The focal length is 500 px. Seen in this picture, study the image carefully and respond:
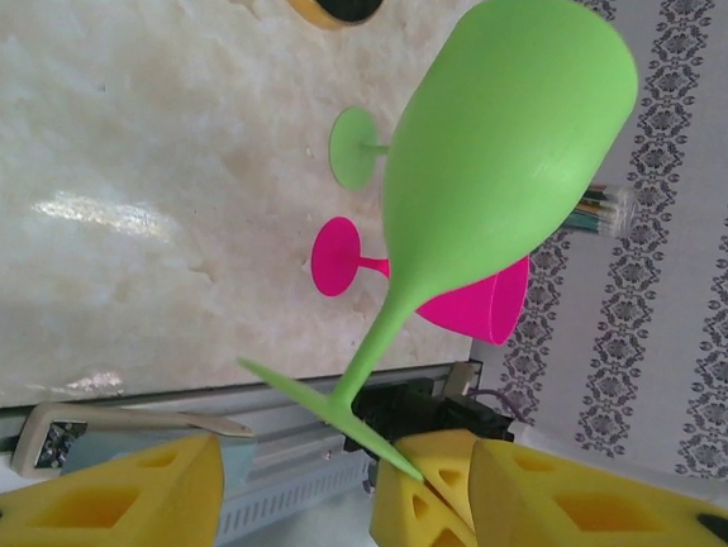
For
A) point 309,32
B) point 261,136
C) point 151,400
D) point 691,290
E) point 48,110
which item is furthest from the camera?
point 691,290

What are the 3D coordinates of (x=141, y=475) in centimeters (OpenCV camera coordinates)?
(-3.3, 3.0, 7.2)

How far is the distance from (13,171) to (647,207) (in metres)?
0.812

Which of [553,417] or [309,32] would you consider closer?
[309,32]

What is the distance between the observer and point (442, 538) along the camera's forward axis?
15.3 centimetres

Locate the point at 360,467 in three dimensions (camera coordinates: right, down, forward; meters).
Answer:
(-0.005, 0.225, 0.574)

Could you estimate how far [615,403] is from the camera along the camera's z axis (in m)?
0.765

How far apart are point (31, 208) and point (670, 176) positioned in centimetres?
82.3

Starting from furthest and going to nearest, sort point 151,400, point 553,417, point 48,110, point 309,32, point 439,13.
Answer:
1. point 553,417
2. point 439,13
3. point 309,32
4. point 151,400
5. point 48,110

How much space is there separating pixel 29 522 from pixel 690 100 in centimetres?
92.7

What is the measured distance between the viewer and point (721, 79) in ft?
2.448

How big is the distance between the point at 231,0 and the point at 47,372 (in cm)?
25.7

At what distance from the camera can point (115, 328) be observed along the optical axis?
0.292 m

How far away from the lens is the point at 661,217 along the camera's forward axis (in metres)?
0.762

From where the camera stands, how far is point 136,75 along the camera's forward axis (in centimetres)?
27.9

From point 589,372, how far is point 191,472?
817 mm

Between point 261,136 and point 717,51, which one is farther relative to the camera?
point 717,51

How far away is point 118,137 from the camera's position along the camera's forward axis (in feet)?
0.904

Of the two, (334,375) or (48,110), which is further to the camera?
(334,375)

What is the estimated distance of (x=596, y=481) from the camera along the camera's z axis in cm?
7.3

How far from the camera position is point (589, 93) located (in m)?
0.175

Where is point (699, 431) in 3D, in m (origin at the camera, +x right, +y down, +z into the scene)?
(0.468, 0.220, 0.707)

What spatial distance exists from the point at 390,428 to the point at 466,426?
0.330 ft
